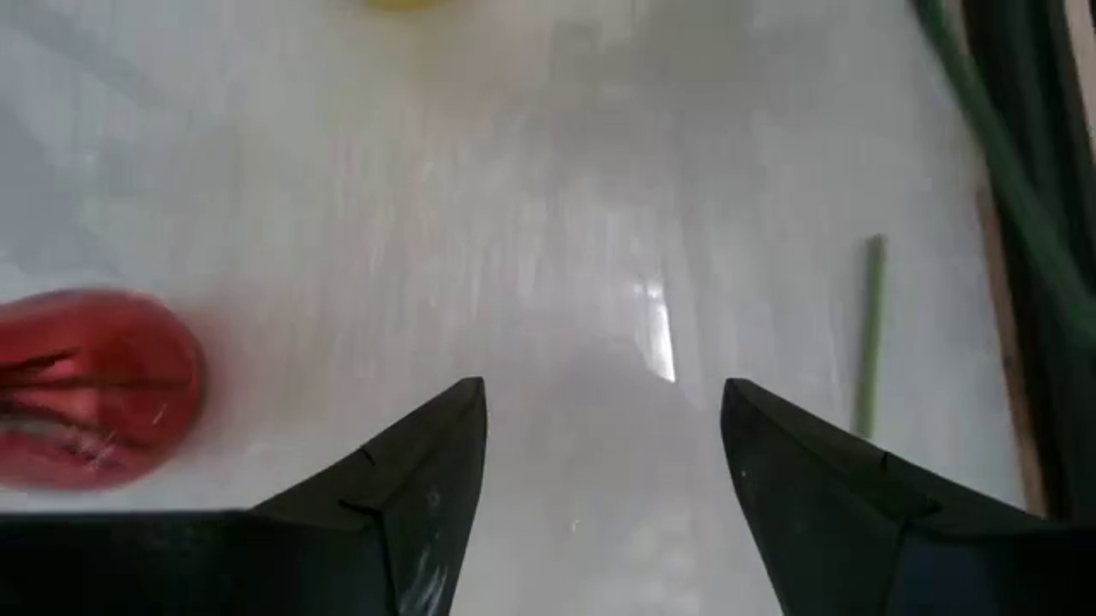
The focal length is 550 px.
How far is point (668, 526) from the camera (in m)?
0.20
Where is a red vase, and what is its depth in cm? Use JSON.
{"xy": [95, 390], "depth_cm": 16.4}
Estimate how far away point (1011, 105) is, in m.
0.21
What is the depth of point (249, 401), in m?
0.21
